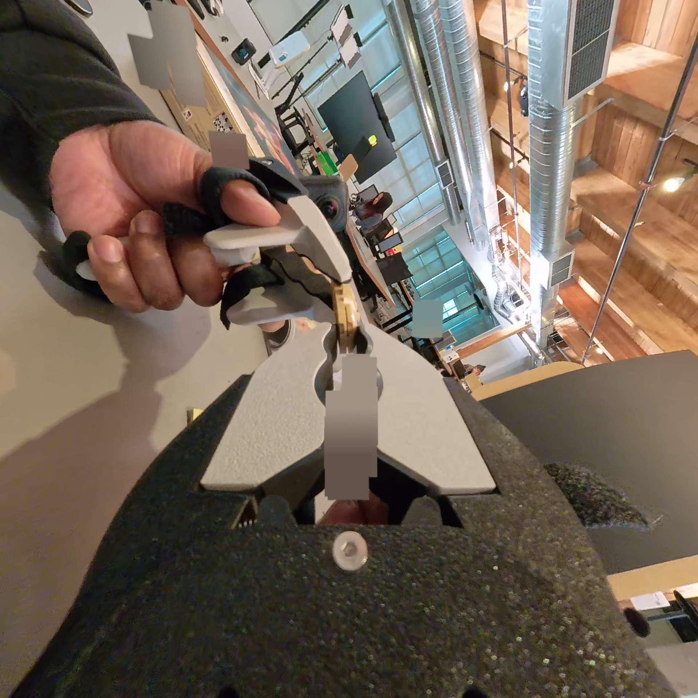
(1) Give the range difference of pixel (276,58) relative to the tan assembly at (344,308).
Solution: approx. 1650 mm
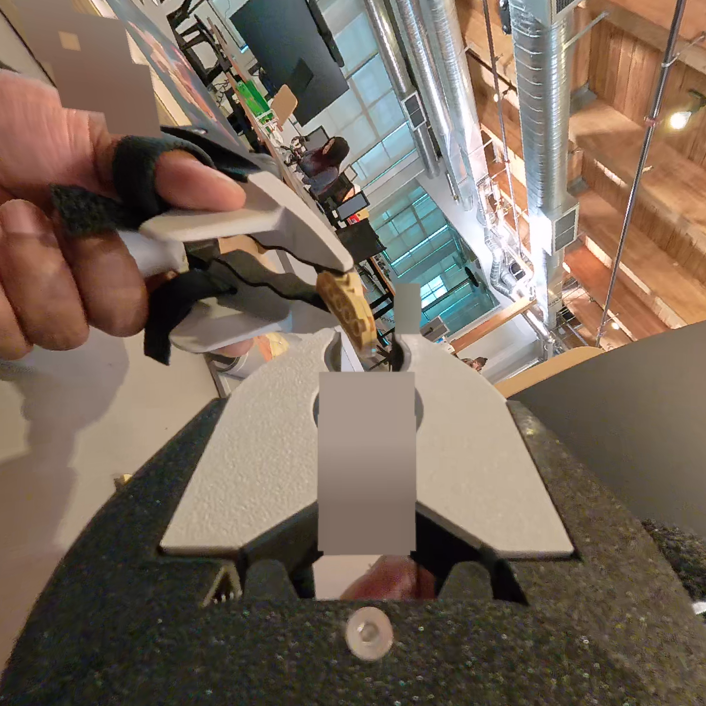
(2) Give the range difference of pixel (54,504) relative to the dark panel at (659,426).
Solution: approx. -366 mm
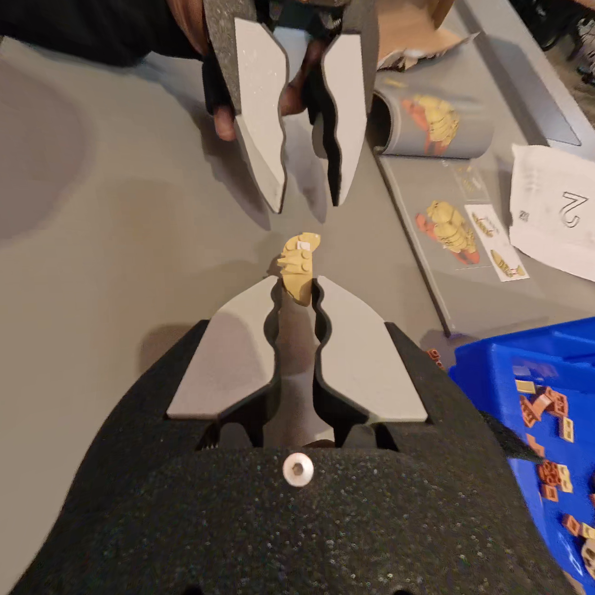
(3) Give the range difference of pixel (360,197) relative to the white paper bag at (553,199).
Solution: approx. -55 mm
